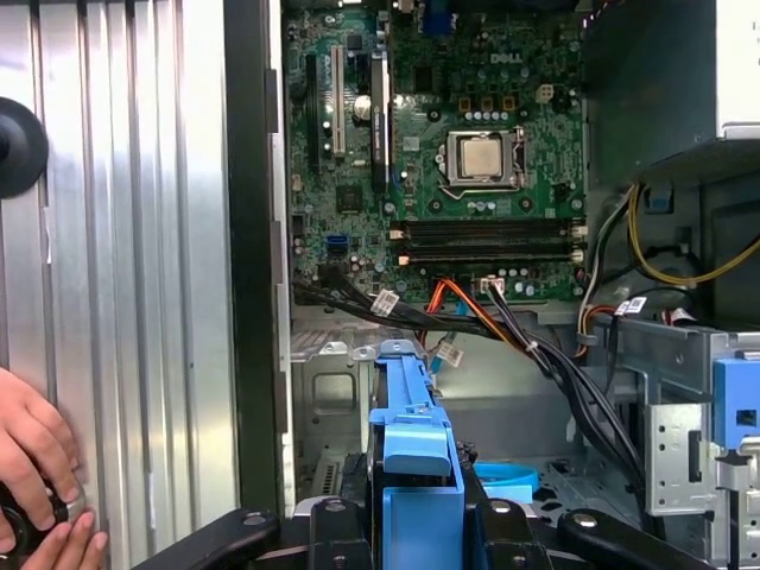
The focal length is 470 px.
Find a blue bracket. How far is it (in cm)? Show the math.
Location: (738, 377)
Opposite edges: (736, 359), (736, 448)
Span in pixels = 448 - 359 = 89 px
True span: about 4.8 cm
Distance from the camera = focal length * true span / span in pixels = 470 * 4.8 / 89 = 25.3 cm
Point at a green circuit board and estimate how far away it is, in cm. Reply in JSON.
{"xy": [468, 80], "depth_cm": 38.8}
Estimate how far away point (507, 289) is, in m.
0.393
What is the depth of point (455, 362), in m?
0.349
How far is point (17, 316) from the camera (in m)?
0.398
